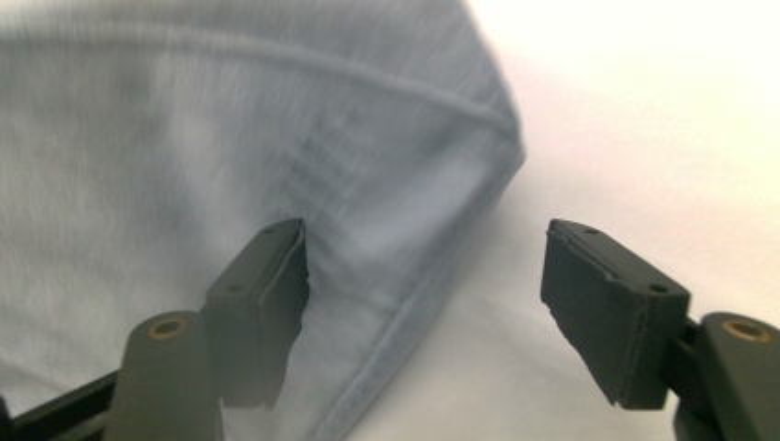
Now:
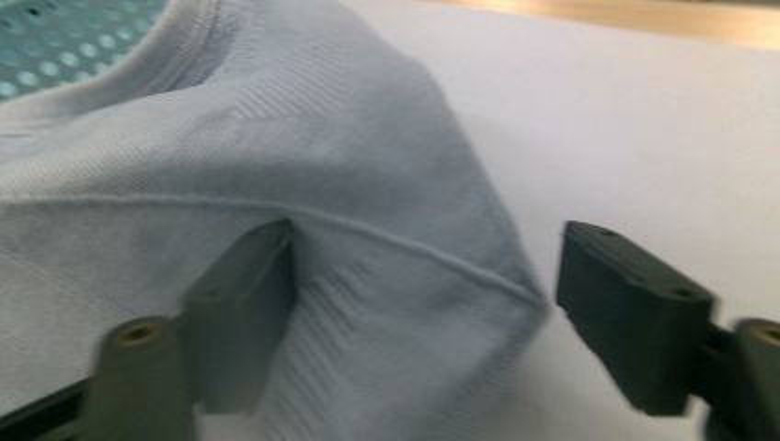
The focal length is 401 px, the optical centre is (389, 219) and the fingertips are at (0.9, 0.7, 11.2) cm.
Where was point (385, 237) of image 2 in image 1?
[381, 81]
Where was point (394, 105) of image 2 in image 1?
out of view
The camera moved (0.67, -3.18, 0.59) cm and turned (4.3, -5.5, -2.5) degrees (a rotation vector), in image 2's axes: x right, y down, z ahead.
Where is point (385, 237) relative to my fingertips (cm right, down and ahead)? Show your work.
Match in image 1: (381, 81)
Lens distortion: small
Without the rotation = (381, 81) rotated by (-4.3, 5.5, 2.5) degrees = (425, 114)
Shift in y = 114 - 237 = -123 px
Pixels from centre = 114 - 219 = -105 px
Depth = (focal length * move down - pixels from centre * move ahead) / shift = (401 * (-3.18) - (-105) * 0.59) / (-123) = (-1275.18 - (-61.95)) / (-123) = -1213.23 / (-123) = 9.9 cm
Right of the camera = (x - centre x) * depth / focal length = (385 - 389) * 9.9 / 401 = -0.1 cm
Down from the camera = (y - centre y) * depth / focal length = (237 - 219) * 9.9 / 401 = 0.4 cm
Offset = (right, down, depth) - fingertips = (-0.1, 0.4, 9.9) - (0.9, 0.7, 11.2) = (-1.0, -0.3, -1.3) cm
Between the fingers? yes
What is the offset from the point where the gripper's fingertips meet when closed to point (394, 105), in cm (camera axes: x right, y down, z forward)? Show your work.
Match in image 1: out of view, so can't triangulate
Depth: about 11.0 cm
Right of the camera = (x - centre x) * depth / focal length = (394 - 389) * 11.0 / 401 = 0.1 cm
Down from the camera = (y - centre y) * depth / focal length = (105 - 219) * 11.0 / 401 = -3.1 cm
Offset = (right, down, depth) - fingertips = (0.1, -3.1, 11.0) - (0.9, 0.7, 11.2) = (-0.8, -3.8, -0.2) cm
Between the fingers? no
